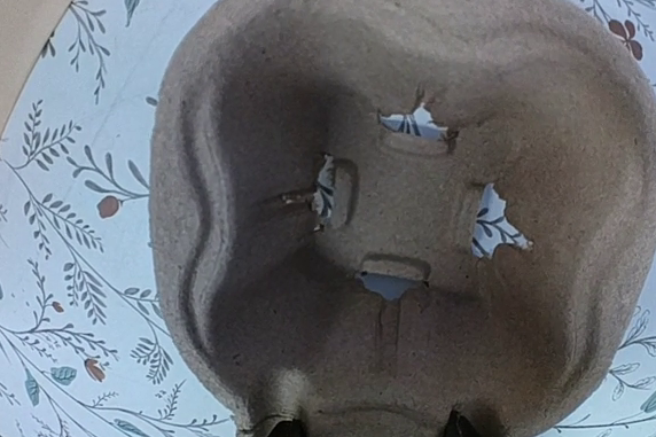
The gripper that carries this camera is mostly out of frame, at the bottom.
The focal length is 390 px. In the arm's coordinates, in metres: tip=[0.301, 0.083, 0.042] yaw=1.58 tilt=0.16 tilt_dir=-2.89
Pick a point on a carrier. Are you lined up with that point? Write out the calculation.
Carrier: at (399, 193)
Where the gripper would land: (371, 435)
Gap right in the picture ≈ 0.008 m
Gap up in the picture ≈ 0.057 m
Picture right, in the arm's axes = (cos(yaw), sin(yaw)) = (cos(1.58), sin(1.58)) = (-0.009, 1.000)
Picture up, in the arm's axes = (-sin(yaw), cos(yaw)) = (-1.000, -0.009)
Move = gap right × picture right + gap up × picture up = 0.008 × (-0.009, 1.000) + 0.057 × (-1.000, -0.009) = (-0.057, 0.007) m
New position = tip + move = (0.301, 0.083) + (-0.057, 0.007) = (0.244, 0.090) m
Distance to move = √((-0.057)² + 0.007²) = 0.057 m
Lined up (within 0.02 m)? 0.057 ≥ 0.02, so no
